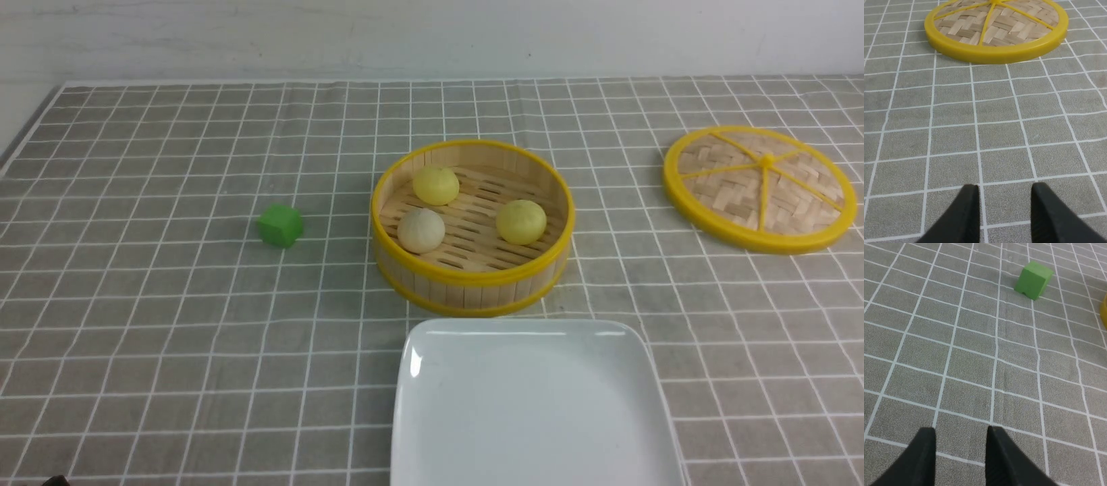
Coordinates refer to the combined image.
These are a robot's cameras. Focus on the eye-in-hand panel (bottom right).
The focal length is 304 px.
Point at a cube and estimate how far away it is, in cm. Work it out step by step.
Location: (1033, 280)
Edges: (1025, 295), (1041, 264)
Span in pixels = √((1041 - 1025)² + (295 - 264)²) = 35 px
True span ≈ 4.7 cm
Distance from the camera = focal length · true span / span in pixels = 304 · 4.7 / 35 = 40.8 cm
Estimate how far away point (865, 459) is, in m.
0.208
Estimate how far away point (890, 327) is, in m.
0.306
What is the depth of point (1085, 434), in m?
0.275
